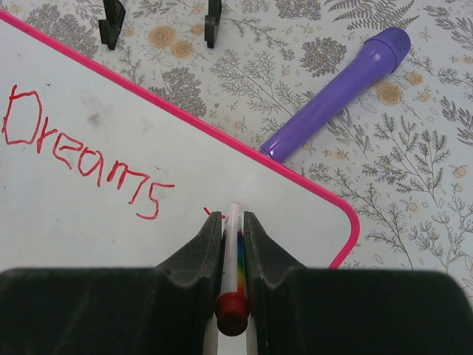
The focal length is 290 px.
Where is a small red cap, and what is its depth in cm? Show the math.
Pixel: (232, 306)
Edge pixels: (232, 292), (232, 336)
Size in pixels = 336 − 292 = 44 px
Real size ≈ 1.2 cm
Distance from the camera = focal length × real size / size in pixels = 290 × 1.2 / 44 = 7.9 cm
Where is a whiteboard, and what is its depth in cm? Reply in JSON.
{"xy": [66, 217], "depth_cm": 23.2}
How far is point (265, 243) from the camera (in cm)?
10.3
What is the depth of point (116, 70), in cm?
41.3
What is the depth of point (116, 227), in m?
0.227
